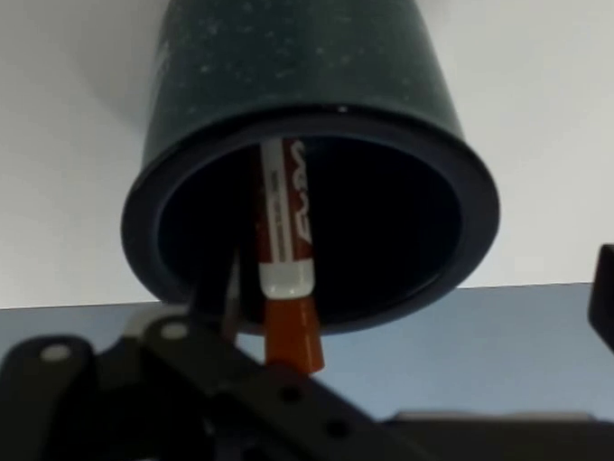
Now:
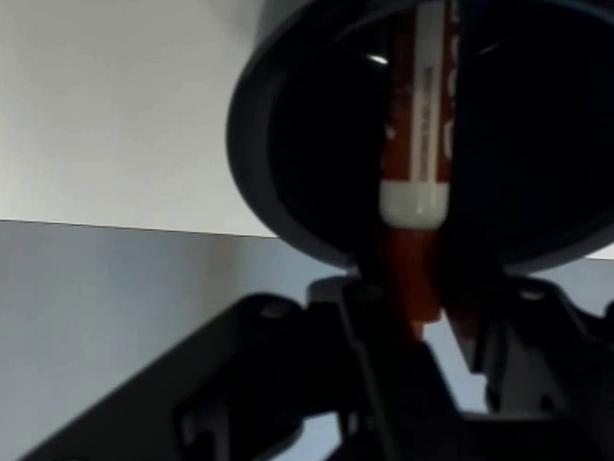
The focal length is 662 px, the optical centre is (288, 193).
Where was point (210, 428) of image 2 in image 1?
on the gripper
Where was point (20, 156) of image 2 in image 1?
out of view
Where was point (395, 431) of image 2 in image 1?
on the gripper
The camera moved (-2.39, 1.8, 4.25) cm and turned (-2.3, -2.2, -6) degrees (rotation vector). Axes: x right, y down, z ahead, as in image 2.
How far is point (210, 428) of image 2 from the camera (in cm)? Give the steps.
In image 1: it moves with the camera, so can't triangulate
Depth ≈ 10.0 cm
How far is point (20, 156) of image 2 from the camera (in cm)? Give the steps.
In image 1: out of view, so can't triangulate
Depth ≈ 28.2 cm
